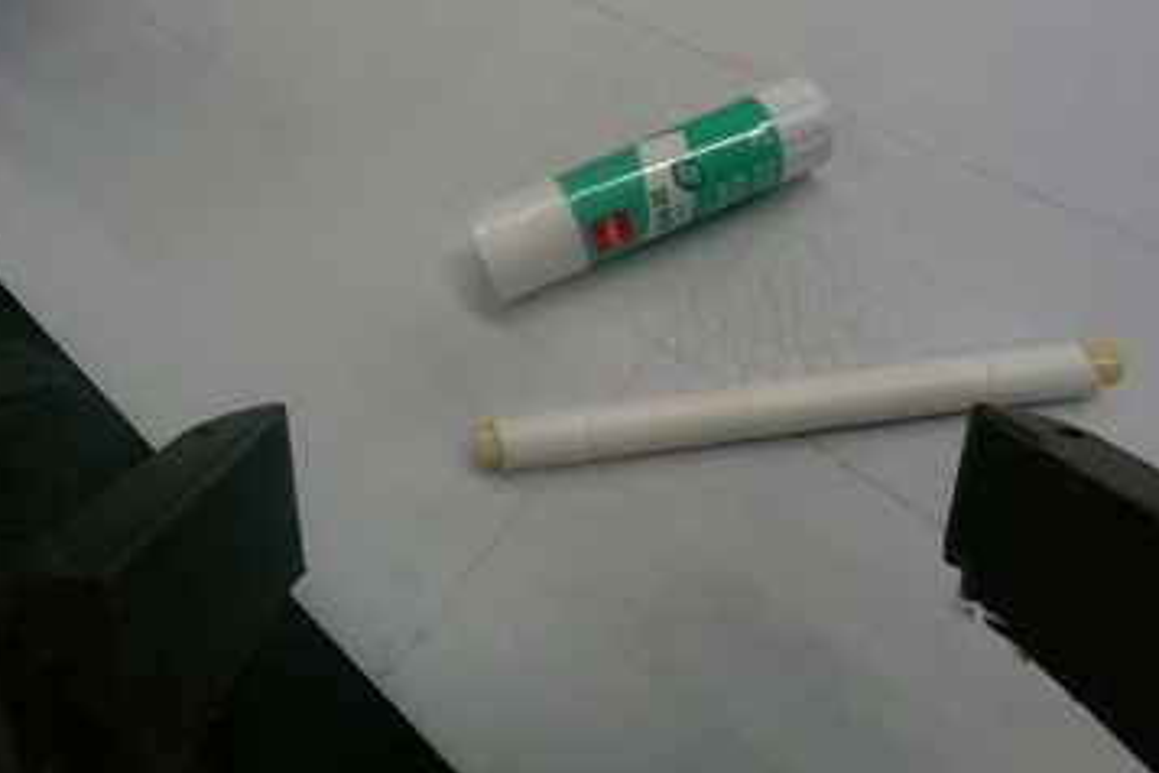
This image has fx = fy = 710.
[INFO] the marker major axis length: 15.0 cm
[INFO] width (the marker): 1.2 cm
